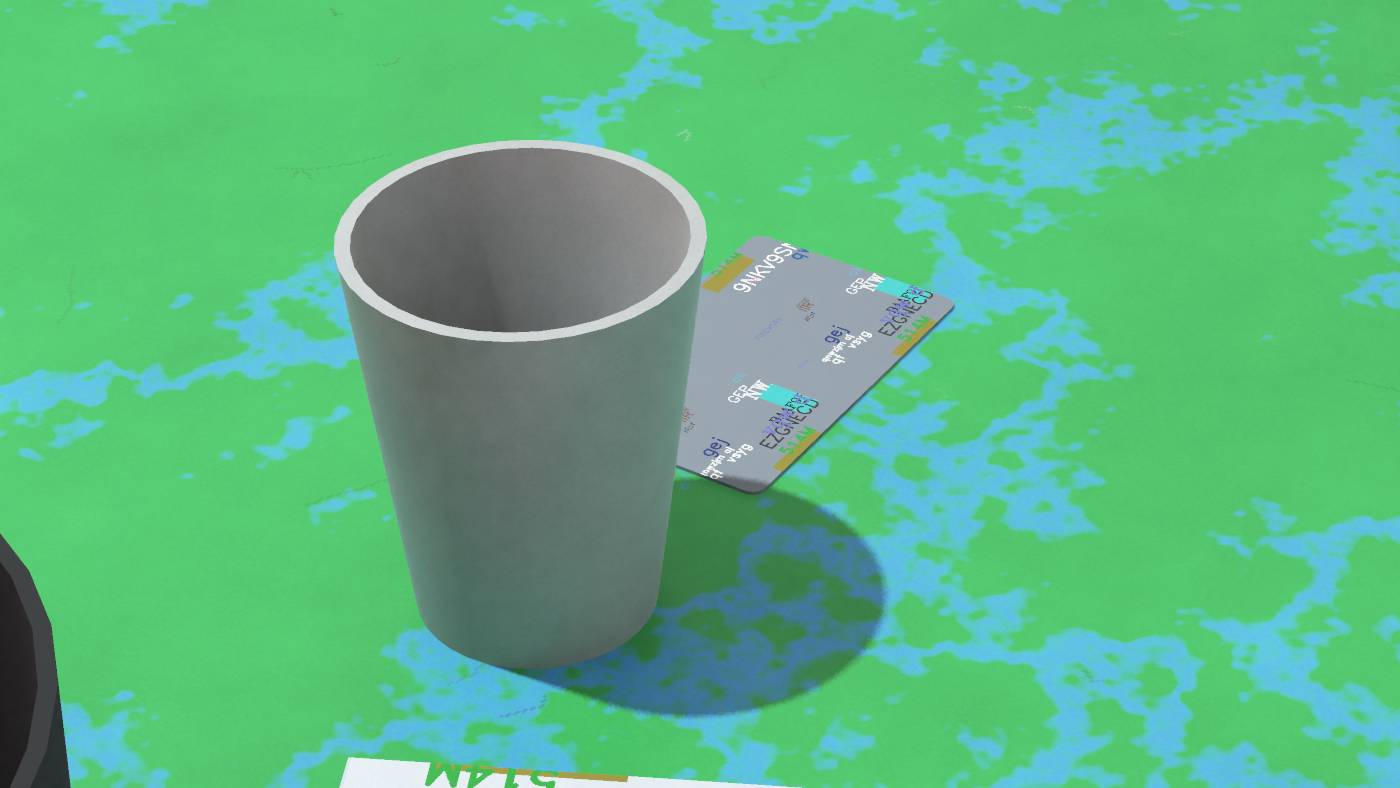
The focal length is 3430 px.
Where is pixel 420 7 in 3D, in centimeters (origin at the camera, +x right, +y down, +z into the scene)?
(-7.3, -10.1, 89.2)

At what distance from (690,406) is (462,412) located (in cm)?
12.2

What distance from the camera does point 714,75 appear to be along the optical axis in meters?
0.862

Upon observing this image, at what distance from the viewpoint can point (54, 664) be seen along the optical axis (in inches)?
20.78

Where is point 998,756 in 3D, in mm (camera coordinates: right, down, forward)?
(57, 69, 651)

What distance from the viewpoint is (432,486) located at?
25.49 inches

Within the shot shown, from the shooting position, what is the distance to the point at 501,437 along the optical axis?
0.632 metres

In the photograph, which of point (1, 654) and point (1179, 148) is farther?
point (1179, 148)

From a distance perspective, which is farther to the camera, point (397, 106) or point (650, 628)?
point (397, 106)

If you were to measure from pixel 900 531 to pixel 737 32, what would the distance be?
0.212 meters

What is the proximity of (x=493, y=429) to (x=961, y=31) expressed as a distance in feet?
0.943

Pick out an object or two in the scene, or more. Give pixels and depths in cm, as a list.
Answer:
- cup [527, 418]: 62.8 cm

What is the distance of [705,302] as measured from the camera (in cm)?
77.7

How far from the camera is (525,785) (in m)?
0.604

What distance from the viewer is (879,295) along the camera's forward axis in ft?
2.554

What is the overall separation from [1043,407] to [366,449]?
147mm

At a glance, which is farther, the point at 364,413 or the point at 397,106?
the point at 397,106

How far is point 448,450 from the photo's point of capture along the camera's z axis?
2.092 feet
